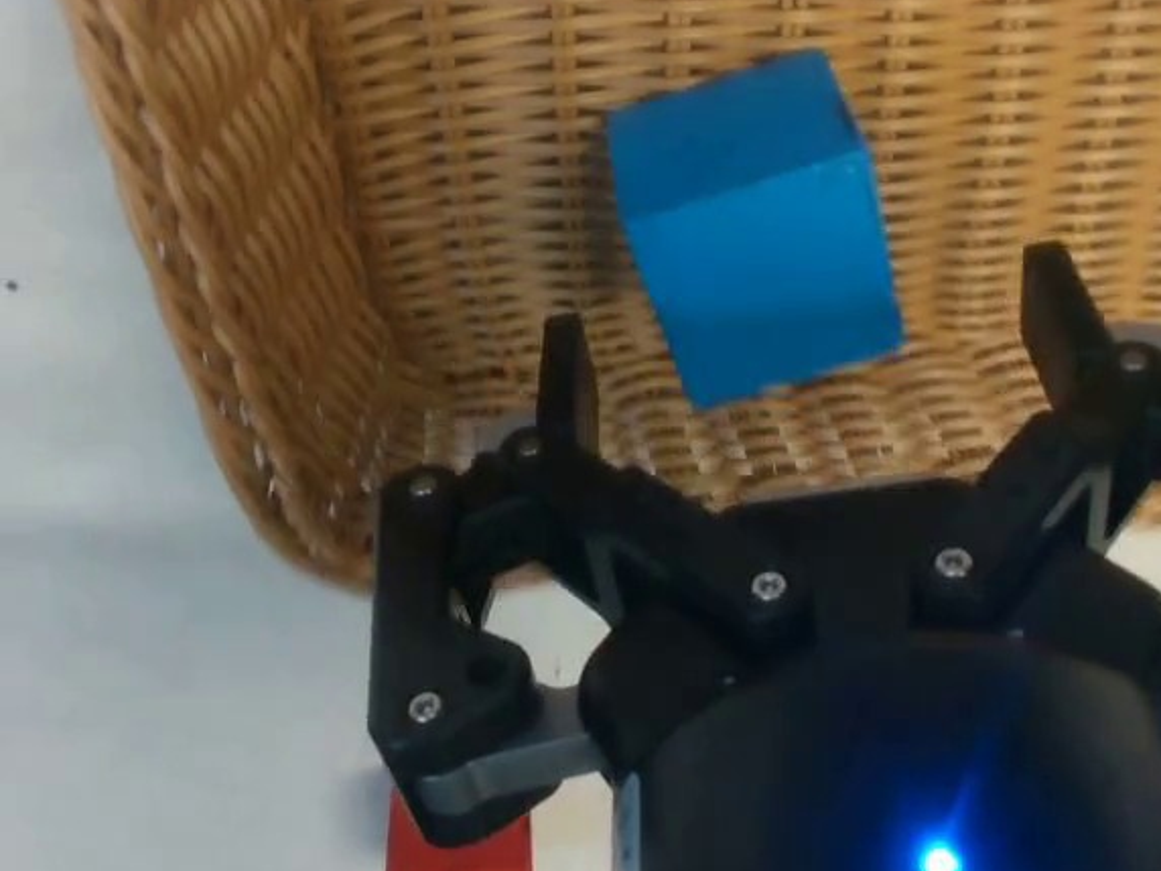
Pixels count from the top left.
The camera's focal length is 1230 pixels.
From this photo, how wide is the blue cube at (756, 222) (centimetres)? 5 centimetres wide.
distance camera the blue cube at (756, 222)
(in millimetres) It's 241 millimetres away.
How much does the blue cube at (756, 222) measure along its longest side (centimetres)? It comes to about 7 centimetres.
